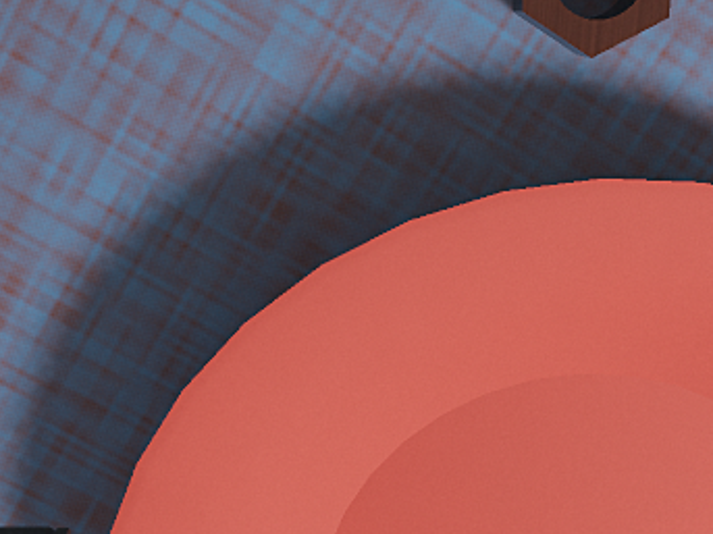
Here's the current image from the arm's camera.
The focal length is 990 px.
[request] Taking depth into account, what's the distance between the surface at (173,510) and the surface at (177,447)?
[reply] 1.4 cm
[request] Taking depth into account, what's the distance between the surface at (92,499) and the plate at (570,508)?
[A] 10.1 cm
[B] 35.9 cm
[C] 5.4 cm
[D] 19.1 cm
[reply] A
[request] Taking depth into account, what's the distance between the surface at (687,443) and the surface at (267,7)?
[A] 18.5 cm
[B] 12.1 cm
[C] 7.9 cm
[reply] B
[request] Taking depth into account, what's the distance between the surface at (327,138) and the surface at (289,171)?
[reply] 1.0 cm
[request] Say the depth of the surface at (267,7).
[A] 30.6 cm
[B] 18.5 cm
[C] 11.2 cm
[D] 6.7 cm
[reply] B
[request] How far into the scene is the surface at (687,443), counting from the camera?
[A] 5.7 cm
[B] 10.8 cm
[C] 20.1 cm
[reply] C
